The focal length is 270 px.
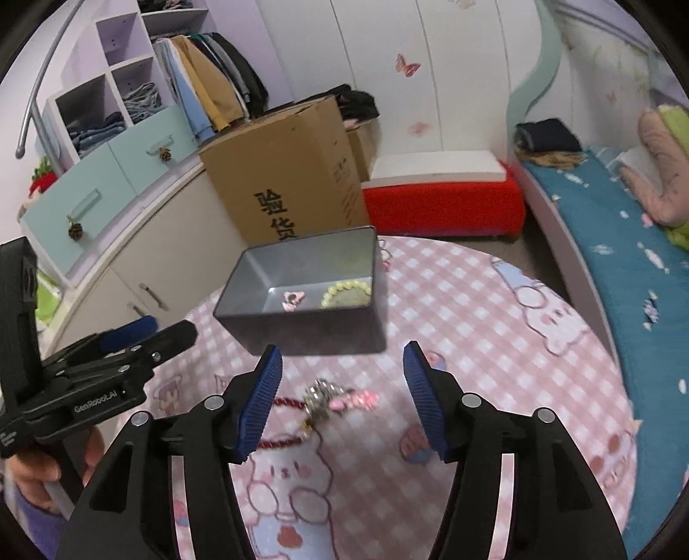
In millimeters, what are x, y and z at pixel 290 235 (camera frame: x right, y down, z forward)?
(-188, -194, 988)

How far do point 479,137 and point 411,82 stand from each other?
0.466 m

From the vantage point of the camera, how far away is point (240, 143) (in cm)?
71.7

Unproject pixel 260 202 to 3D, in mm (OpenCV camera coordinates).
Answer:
(-285, -305, 897)

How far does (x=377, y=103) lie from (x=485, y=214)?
2.567ft

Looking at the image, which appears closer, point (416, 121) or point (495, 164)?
point (495, 164)

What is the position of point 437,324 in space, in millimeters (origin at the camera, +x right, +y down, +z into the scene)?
(89, 34, 230)

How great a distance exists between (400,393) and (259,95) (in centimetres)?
141.2

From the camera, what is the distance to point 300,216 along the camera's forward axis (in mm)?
912

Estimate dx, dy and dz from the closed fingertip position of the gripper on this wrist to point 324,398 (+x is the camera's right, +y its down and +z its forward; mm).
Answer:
(-13, 56, 79)

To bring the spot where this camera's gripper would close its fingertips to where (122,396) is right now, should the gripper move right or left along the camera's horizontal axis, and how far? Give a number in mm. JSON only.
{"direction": "left", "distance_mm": 103}

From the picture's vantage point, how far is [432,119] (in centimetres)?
113.4

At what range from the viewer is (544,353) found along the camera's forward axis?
17.3 cm

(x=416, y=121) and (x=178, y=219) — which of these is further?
(x=416, y=121)

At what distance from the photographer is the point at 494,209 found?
1052mm

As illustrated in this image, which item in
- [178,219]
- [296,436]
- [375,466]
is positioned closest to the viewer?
[375,466]

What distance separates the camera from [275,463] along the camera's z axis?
17.9 cm

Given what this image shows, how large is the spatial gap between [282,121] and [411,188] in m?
0.674

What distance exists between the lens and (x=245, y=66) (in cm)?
92.0

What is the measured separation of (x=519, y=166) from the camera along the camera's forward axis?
0.999 metres

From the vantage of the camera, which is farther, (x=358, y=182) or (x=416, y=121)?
(x=416, y=121)

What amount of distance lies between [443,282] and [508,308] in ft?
0.241

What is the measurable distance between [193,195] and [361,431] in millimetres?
941

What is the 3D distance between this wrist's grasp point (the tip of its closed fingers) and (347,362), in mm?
106

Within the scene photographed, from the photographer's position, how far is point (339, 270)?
11.36 inches

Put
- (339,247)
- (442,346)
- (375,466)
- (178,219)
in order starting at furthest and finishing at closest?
(178,219) → (339,247) → (442,346) → (375,466)

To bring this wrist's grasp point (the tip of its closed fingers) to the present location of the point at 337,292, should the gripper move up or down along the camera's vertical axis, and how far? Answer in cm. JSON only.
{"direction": "up", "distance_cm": 3.0}
